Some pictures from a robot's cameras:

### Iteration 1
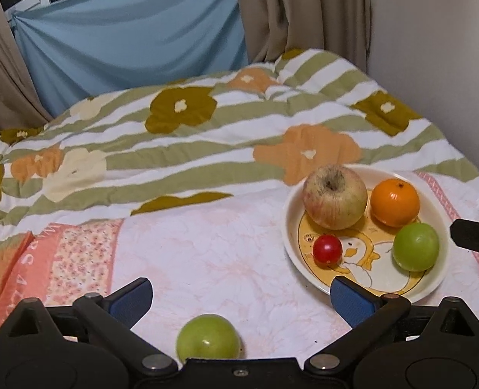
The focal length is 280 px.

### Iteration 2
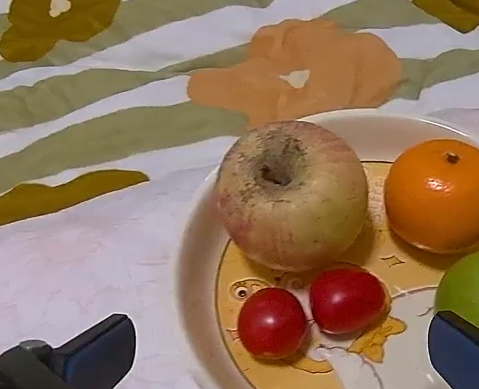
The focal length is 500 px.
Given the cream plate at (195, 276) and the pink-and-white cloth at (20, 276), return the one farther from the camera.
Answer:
pink-and-white cloth
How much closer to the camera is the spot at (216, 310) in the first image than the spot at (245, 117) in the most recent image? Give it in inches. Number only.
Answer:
13.5
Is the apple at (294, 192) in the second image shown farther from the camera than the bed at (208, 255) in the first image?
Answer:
no
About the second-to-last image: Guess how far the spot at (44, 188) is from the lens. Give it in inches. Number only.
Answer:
30.4
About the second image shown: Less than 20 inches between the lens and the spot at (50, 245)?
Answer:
yes
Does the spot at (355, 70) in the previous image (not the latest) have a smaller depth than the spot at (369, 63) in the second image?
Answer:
no
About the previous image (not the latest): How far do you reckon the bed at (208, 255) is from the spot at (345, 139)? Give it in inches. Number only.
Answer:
22.3
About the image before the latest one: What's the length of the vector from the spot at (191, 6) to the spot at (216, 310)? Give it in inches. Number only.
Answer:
54.8
